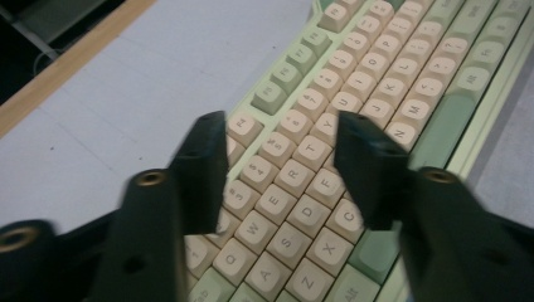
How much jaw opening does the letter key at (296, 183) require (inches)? Around 0.6 inches, I'd say.
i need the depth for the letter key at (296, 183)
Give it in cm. Somewhere near 15.4 centimeters.
